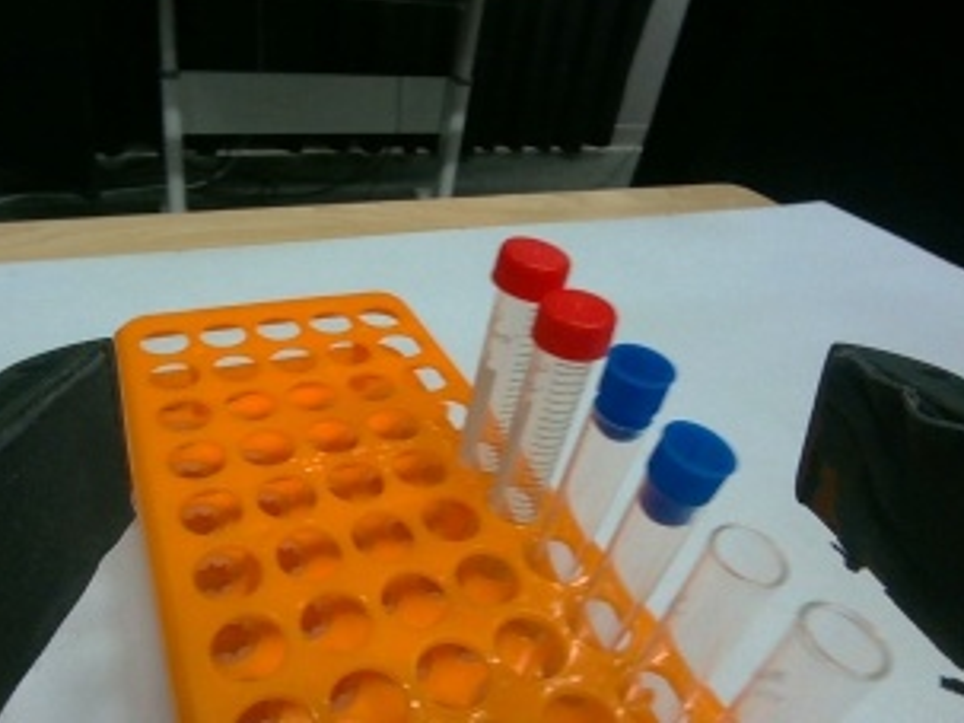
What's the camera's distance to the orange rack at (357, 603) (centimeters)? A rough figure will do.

Approximately 18 cm.

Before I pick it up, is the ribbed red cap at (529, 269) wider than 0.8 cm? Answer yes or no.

yes

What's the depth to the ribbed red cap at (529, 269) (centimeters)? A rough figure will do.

Close to 19 cm.

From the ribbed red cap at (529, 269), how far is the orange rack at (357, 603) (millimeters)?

approx 101 mm

